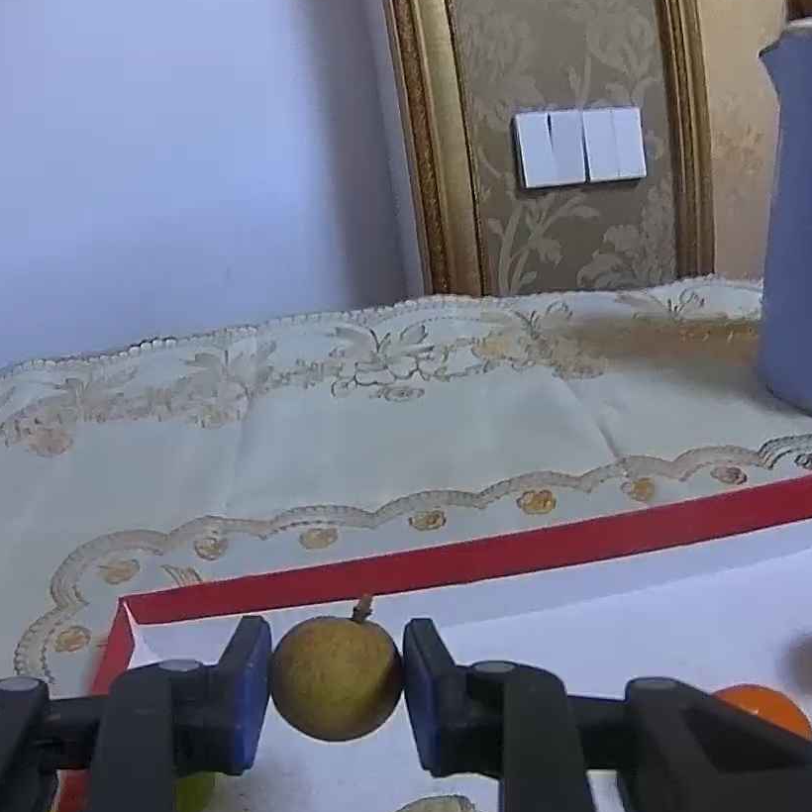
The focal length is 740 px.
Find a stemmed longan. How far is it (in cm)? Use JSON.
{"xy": [335, 677], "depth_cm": 13.4}
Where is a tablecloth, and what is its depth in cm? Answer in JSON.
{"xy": [263, 443], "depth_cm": 44.1}
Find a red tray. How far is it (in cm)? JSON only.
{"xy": [461, 558], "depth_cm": 26.9}
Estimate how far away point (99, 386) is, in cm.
57.1
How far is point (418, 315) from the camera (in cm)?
60.0
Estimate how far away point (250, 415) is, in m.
0.48
